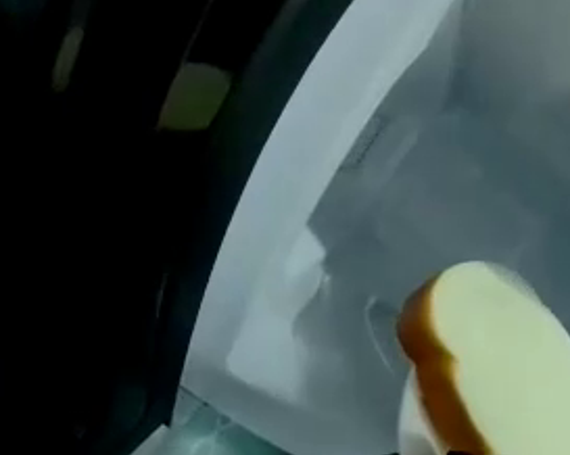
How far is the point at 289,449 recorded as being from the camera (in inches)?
5.23

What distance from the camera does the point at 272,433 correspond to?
135mm

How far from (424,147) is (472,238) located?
112mm

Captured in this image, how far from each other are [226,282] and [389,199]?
0.259 metres

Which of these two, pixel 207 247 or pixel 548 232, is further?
pixel 548 232

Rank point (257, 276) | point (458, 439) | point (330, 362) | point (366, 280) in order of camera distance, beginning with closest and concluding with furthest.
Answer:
point (458, 439)
point (257, 276)
point (330, 362)
point (366, 280)

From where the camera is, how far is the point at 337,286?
217mm

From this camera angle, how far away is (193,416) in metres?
0.143

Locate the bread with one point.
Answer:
[510, 372]

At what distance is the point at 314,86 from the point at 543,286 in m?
0.347

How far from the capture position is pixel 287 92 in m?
0.080

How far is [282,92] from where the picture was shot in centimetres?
7.9

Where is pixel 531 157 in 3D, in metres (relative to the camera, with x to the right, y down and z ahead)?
(0.231, -0.084, 0.252)

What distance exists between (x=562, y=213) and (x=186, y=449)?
377 millimetres

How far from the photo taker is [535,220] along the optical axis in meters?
0.266

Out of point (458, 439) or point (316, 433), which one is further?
point (316, 433)

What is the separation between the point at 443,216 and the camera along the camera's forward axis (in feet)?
1.019

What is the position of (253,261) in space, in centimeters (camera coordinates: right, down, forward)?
(-1.1, 1.1, 11.1)
